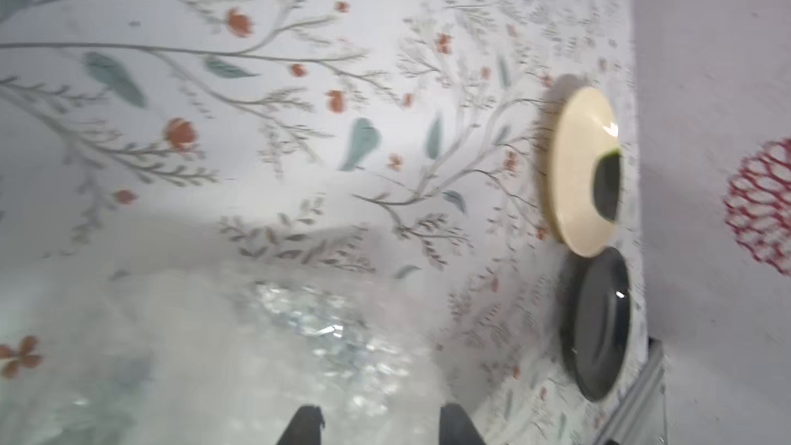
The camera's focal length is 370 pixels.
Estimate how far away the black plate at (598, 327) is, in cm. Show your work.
Actual span: about 15.1 cm
Edge pixels: (591, 401), (597, 255)
Span in the image = sqrt((597 - 591)^2 + (401 - 255)^2) = 146 px
Depth = focal length * actual span / span in the image = 370 * 15.1 / 146 = 38.3 cm
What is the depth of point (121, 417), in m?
0.135
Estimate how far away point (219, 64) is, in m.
0.152
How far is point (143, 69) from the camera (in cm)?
13.7
